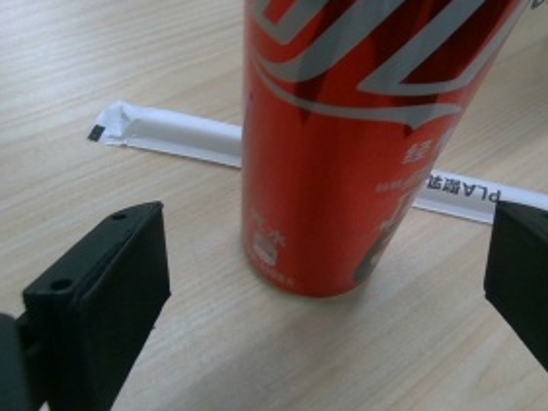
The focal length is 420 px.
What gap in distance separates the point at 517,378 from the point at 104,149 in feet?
0.633

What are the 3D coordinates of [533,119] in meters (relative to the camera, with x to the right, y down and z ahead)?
(0.148, -0.049, 0.231)

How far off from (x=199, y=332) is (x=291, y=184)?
0.072 meters

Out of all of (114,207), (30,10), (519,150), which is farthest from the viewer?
(30,10)

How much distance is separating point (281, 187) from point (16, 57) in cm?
19.4

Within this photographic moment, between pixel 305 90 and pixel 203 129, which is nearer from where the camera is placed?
pixel 305 90

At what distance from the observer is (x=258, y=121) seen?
0.340 ft

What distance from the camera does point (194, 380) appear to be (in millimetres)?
142

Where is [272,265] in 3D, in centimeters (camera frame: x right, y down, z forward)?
(0.0, 2.1, 14.7)

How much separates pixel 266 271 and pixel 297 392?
0.042 m

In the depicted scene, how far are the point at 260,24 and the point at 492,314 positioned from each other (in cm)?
14.2

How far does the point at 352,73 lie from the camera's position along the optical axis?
0.255 ft

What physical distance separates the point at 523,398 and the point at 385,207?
0.308 feet

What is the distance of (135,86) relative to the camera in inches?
8.72

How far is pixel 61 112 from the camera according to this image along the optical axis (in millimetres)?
207

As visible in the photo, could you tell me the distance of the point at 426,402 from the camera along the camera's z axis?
0.142m

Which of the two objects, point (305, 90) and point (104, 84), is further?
point (104, 84)

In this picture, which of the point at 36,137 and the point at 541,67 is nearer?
the point at 36,137

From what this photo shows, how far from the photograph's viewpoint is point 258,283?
16.3cm

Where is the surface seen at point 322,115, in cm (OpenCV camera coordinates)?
(1.0, -1.9, 8.8)

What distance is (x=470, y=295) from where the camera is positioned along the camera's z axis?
0.165m

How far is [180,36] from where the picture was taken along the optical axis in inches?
9.84

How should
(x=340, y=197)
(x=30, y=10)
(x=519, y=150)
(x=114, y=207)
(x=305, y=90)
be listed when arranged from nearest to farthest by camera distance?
(x=305, y=90)
(x=340, y=197)
(x=114, y=207)
(x=519, y=150)
(x=30, y=10)
